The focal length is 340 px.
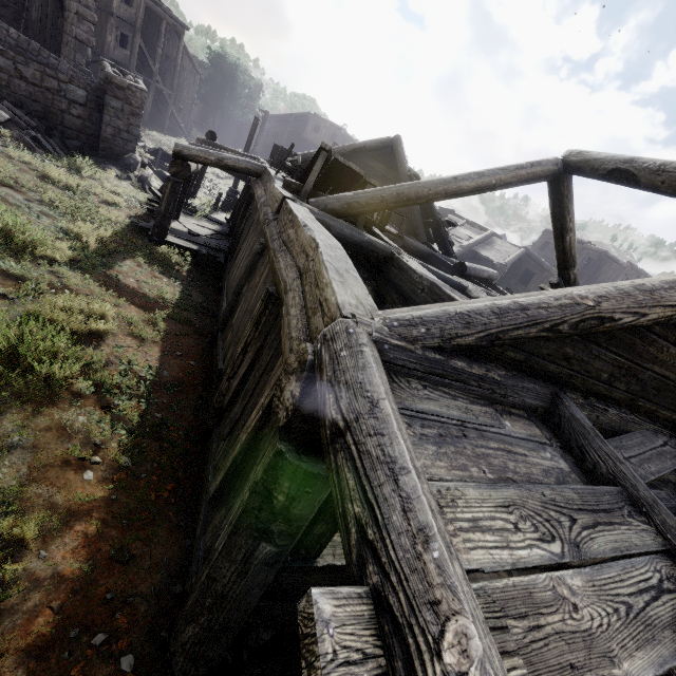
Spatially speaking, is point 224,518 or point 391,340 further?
point 224,518

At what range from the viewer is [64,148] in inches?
500

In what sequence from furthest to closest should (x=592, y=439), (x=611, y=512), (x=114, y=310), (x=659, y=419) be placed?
1. (x=114, y=310)
2. (x=659, y=419)
3. (x=592, y=439)
4. (x=611, y=512)

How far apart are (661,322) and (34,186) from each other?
39.9 ft

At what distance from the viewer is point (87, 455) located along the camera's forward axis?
3.90m

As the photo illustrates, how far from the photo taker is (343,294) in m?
2.59

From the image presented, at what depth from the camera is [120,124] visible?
1346cm

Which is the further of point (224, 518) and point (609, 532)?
point (224, 518)

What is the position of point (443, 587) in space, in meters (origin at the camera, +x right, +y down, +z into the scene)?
(0.36, 0.85, 1.15)

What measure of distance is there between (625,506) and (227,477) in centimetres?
318

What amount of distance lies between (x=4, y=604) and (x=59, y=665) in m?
0.69

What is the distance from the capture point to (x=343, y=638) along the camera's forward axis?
107 centimetres

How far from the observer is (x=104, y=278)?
688 centimetres

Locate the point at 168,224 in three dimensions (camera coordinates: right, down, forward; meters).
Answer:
(-5.01, -3.36, 9.99)

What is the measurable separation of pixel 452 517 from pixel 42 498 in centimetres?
407

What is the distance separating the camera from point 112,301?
6.55 meters

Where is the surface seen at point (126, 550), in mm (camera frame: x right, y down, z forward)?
(-2176, 2187, 3473)

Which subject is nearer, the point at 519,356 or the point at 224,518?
the point at 519,356

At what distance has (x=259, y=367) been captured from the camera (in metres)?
3.76

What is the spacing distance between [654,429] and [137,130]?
59.8ft

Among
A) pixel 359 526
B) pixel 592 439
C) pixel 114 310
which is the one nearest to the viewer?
pixel 359 526

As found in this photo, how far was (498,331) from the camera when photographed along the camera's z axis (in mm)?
2451

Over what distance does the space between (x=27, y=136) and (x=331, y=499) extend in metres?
15.2
